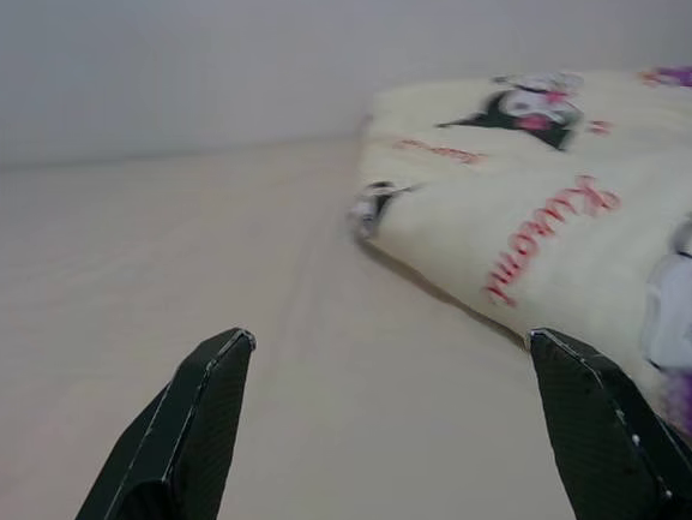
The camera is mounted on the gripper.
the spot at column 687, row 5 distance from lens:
835 mm
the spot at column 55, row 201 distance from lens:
918 mm
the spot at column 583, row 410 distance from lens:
87 mm
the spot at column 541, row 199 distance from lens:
458 mm
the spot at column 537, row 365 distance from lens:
110 mm
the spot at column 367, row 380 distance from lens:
437 mm
